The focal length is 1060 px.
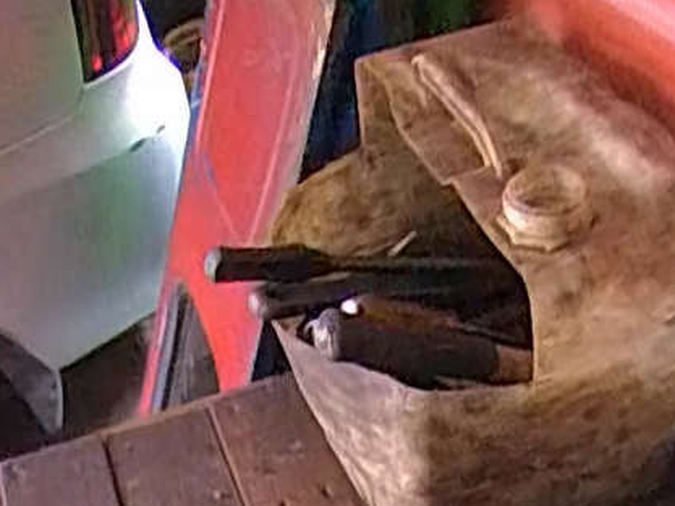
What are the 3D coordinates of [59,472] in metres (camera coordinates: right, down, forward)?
(-0.240, 0.190, 0.899)

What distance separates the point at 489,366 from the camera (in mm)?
777

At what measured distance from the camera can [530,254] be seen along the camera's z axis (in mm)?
660

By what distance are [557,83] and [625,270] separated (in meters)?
0.175

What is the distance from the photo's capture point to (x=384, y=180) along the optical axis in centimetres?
89.8

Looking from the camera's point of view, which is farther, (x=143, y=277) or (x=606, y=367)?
(x=143, y=277)

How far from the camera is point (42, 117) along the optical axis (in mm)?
1404

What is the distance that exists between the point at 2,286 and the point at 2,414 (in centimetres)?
20.5

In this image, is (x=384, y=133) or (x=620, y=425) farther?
(x=384, y=133)

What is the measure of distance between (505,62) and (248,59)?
0.337 metres

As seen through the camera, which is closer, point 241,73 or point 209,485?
point 209,485

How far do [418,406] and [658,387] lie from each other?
183 mm

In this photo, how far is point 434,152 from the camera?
2.565 feet

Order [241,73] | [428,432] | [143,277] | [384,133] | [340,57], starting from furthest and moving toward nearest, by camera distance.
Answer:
[143,277] → [241,73] → [340,57] → [384,133] → [428,432]

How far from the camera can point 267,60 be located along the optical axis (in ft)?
3.422

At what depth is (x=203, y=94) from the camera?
116.7cm

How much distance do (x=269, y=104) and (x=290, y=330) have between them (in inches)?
15.10

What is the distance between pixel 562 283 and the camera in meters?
0.645

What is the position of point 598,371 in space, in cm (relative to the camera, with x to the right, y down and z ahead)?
(17.2, 7.8, 70.7)

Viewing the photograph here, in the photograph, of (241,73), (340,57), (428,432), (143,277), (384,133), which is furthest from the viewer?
(143,277)

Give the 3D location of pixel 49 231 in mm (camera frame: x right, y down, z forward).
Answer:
(-425, -31, 1537)

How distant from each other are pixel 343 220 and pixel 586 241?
28.5 cm

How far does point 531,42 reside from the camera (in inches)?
32.99
